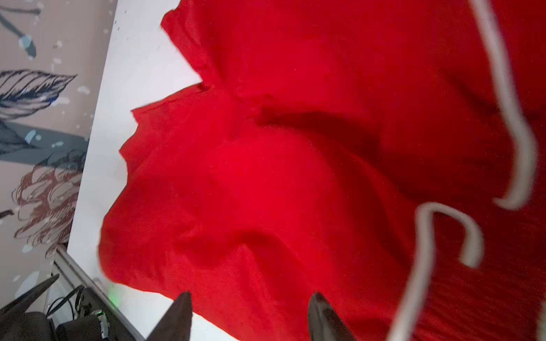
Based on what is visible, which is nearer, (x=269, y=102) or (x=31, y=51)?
(x=269, y=102)

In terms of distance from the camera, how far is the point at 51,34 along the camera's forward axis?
0.500 metres

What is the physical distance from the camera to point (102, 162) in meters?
0.488

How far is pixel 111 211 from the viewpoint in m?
0.378

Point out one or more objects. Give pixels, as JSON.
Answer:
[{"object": "white drawstring", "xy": [529, 156]}]

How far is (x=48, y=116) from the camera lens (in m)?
0.514

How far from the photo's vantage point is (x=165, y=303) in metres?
0.327

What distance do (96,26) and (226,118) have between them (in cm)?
57.7

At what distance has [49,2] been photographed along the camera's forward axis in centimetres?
48.9

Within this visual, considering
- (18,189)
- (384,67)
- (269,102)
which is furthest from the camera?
(18,189)

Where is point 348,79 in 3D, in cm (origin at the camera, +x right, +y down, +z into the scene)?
(6.8, -7.8, 22.2)

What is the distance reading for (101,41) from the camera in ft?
1.920

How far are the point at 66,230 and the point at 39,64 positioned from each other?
1.274ft

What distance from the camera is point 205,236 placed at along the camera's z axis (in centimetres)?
28.2

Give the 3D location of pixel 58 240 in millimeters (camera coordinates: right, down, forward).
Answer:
(-563, 173, 562)

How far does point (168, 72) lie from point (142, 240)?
0.268m

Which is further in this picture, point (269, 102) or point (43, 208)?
point (43, 208)

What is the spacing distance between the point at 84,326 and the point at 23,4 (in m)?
0.630
